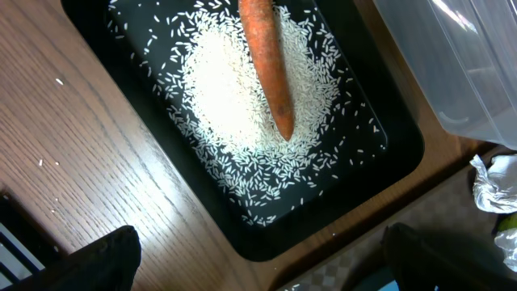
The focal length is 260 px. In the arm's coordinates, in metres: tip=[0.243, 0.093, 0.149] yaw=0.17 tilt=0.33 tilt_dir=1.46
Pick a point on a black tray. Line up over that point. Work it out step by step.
Black tray: at (259, 242)
Spot straight below the gripper: (244, 157)
Error right in the picture ≈ 0.016 m
Error up in the picture ≈ -0.081 m
Picture right, in the arm's axes = (cos(yaw), sin(yaw)) = (cos(0.17), sin(0.17)) = (0.986, 0.169)
Picture up, in the arm's axes = (-sin(yaw), cos(yaw)) = (-0.169, 0.986)
Move = error right × picture right + error up × picture up = 0.016 × (0.986, 0.169) + (-0.081) × (-0.169, 0.986) = (0.029, -0.077) m
Goal = tip + move = (0.243, 0.093) + (0.029, -0.077) = (0.272, 0.016) m
Distance to move = √(0.029² + (-0.077)²) = 0.082 m
Lined up before the move (within 0.02 m)? 0.082 ≥ 0.02, so no
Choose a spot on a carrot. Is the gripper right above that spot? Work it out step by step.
Carrot: at (266, 48)
Spot straight below the gripper: (244, 157)
Error right in the picture ≈ 0.017 m
Error up in the picture ≈ 0.095 m
Picture right, in the arm's axes = (cos(yaw), sin(yaw)) = (cos(0.17), sin(0.17)) = (0.986, 0.169)
Picture up, in the arm's axes = (-sin(yaw), cos(yaw)) = (-0.169, 0.986)
Move = error right × picture right + error up × picture up = 0.017 × (0.986, 0.169) + 0.095 × (-0.169, 0.986) = (0.001, 0.097) m
Goal = tip + move = (0.243, 0.093) + (0.001, 0.097) = (0.244, 0.190) m
Distance to move = √(0.001² + 0.097²) = 0.097 m
Lined up (within 0.02 m)? 0.097 ≥ 0.02, so no
